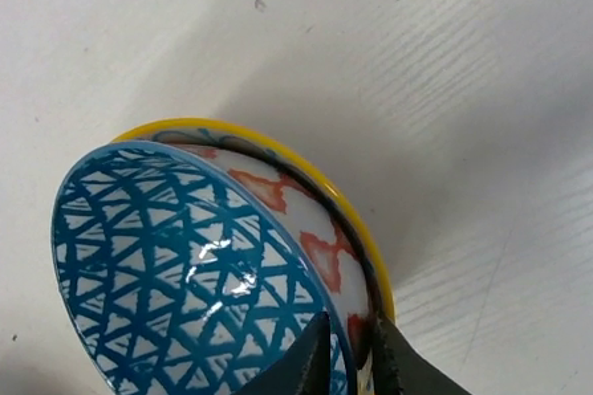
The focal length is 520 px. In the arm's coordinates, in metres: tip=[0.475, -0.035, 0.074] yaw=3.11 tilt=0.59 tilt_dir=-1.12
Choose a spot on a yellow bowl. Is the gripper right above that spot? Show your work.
Yellow bowl: pixel (208, 130)
Going straight down, the gripper lands at: (400, 243)
Error right in the image ≈ -0.043 m
Error up in the image ≈ 0.050 m
Image right, in the arm's axes = (cos(yaw), sin(yaw)) = (cos(3.11), sin(3.11)) = (-1.000, 0.032)
Image up, in the arm's axes = (-sin(yaw), cos(yaw)) = (-0.032, -1.000)
Move = error right × image right + error up × image up = -0.043 × (-1.000, 0.032) + 0.050 × (-0.032, -1.000) = (0.041, -0.051) m
Target = tip + move = (0.475, -0.035) + (0.041, -0.051) = (0.516, -0.086) m
Distance to move = √(0.041² + (-0.051)²) = 0.065 m
Lined up (within 0.02 m)? 0.065 ≥ 0.02, so no
